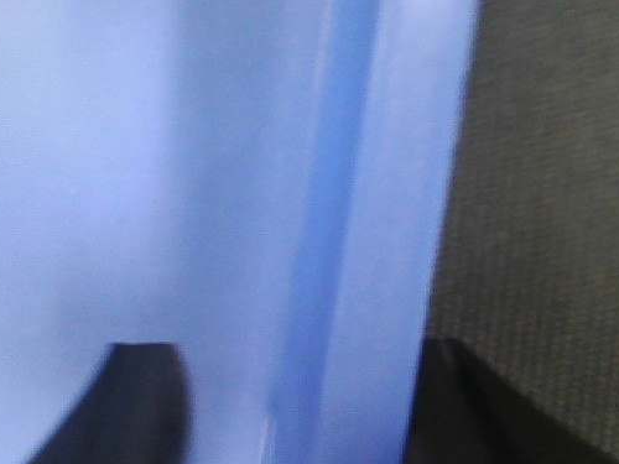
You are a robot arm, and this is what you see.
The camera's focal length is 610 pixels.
Q1. What depth does the camera see the point at [443, 345] at, in inches? Digits only.
A1. 4

Q2. Could you estimate how far the point at [234, 353] is from the camera, in inches? Digits only.
A2. 5

Q3. What distance separates the point at [104, 371] from the point at [296, 352], in inches? Digits only.
A3. 2

Q4. So which is further, the point at [604, 352] or the point at [380, 392]?
A4. point at [604, 352]

Q5. I'd like to know which is nearer the camera: the point at [296, 352] or the point at [104, 371].
A5. point at [104, 371]

